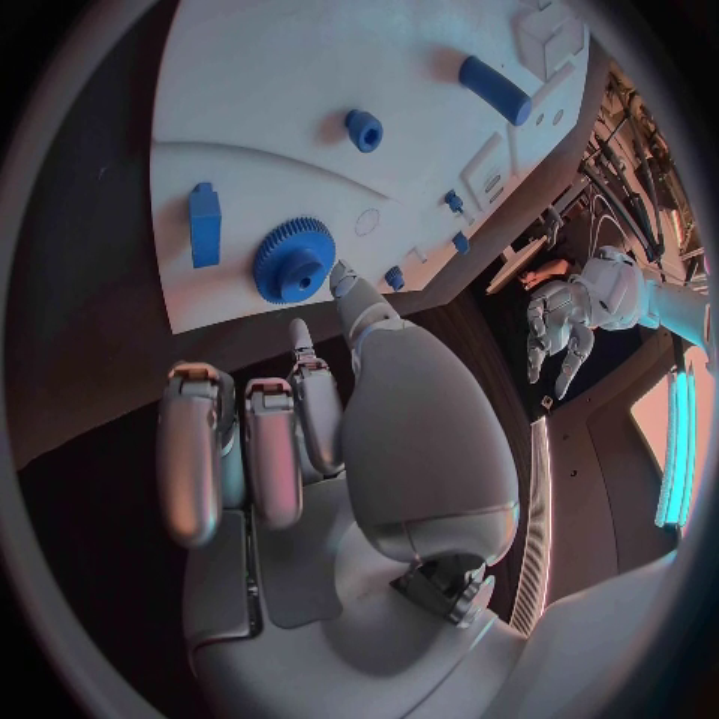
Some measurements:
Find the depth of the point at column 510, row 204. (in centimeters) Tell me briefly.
25.2 centimetres, roughly.

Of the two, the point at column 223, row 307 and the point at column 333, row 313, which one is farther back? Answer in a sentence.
I think the point at column 333, row 313.

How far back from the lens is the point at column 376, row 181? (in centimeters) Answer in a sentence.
That's 10.8 centimetres.

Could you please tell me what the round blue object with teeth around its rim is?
It is a gear.

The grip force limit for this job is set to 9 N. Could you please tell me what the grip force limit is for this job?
The grip force limit is 9 N.

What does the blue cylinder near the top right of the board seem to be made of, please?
Probably plastic

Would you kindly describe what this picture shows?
A robotic hand reaches toward a pale board holding several blue parts, while another robotic hand and some clutter are visible to the right.

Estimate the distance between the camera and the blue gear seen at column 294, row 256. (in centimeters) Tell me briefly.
11.5 centimetres, roughly.

